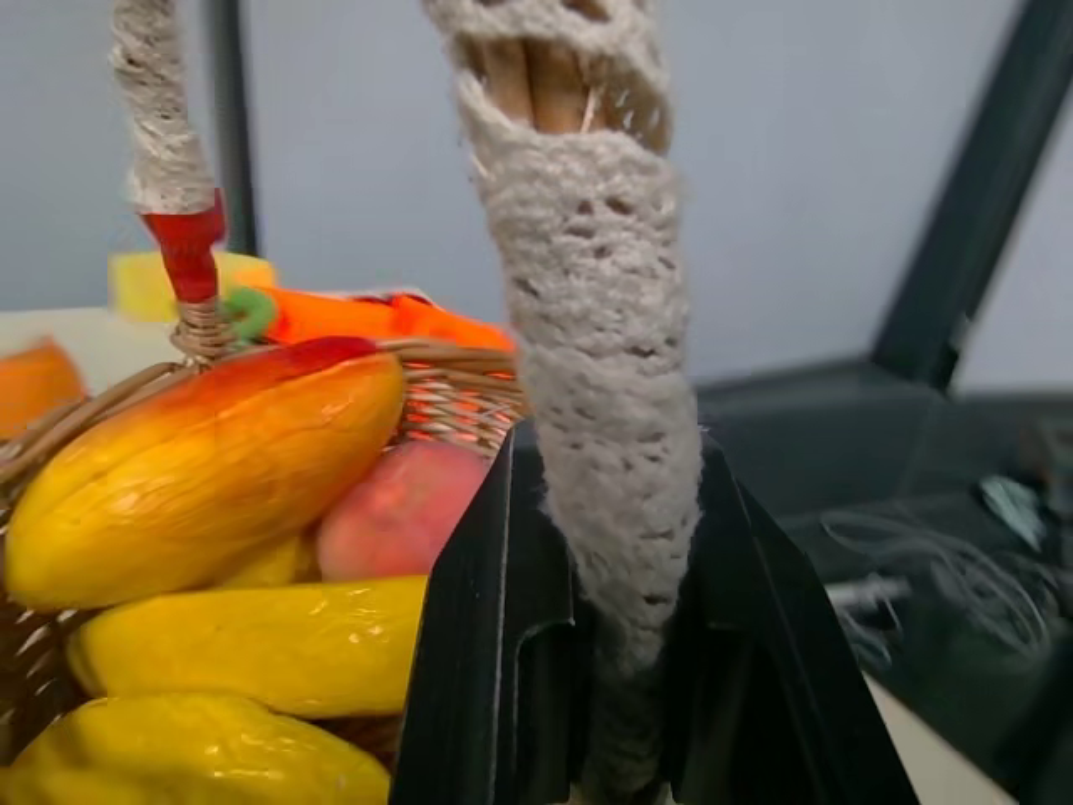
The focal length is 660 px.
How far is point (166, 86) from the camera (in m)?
0.167
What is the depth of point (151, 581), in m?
0.176
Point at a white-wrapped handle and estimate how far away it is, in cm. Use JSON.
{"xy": [585, 336], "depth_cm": 5.5}
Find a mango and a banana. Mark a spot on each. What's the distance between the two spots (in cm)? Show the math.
Mango: pixel (202, 472), depth ≈ 17.7 cm
Banana: pixel (250, 646), depth ≈ 16.8 cm
Offset in the image plane ≈ 4.7 cm
Depth offset = 17.7 - 16.8 = 0.9 cm
Distance = sqrt(offset in the image plane^2 + depth offset^2) = sqrt(4.7^2 + 0.9^2) = 4.8 cm
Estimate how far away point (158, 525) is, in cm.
17.1
